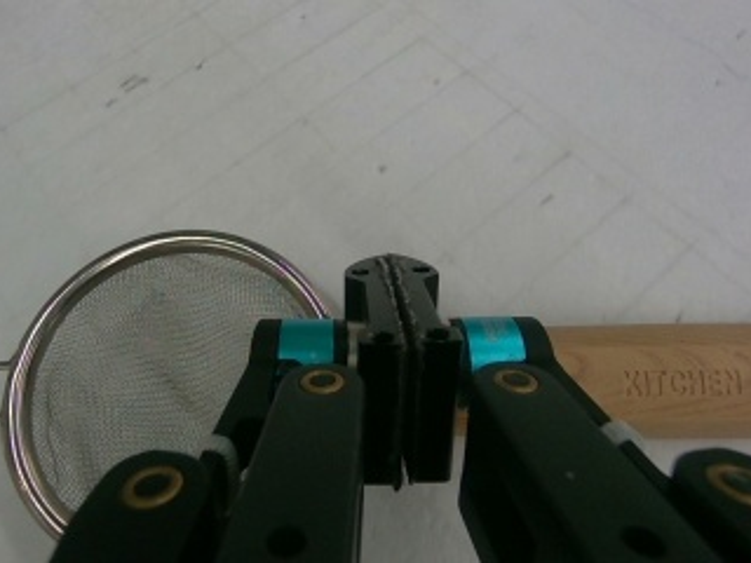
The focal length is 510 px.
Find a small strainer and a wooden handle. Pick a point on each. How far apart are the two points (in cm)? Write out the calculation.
Small strainer: at (127, 364), depth ≈ 12.3 cm
Wooden handle: at (691, 381), depth ≈ 9.6 cm
Offset across the image ≈ 11.7 cm
Depth offset = 12.3 - 9.6 = 2.7 cm
Distance = sqrt(offset across the image^2 + depth offset^2) = sqrt(11.7^2 + 2.7^2) = 12.0 cm
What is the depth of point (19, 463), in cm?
11.3
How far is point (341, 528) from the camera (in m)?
0.046
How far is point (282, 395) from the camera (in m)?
0.066
